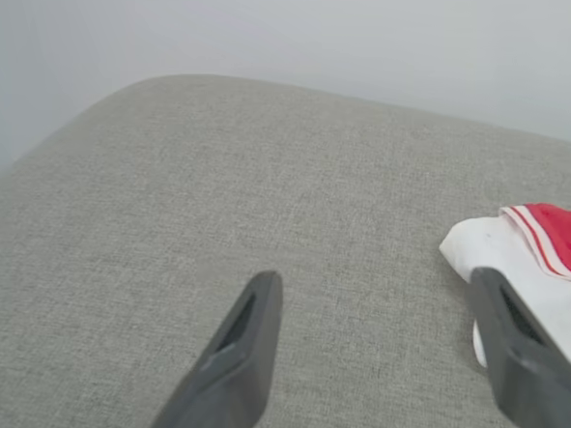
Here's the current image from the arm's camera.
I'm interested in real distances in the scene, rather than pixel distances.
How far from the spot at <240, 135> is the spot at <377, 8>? 23.4 cm
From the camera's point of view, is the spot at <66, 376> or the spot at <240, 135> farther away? The spot at <240, 135>
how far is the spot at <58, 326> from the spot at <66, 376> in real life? 2.9 cm
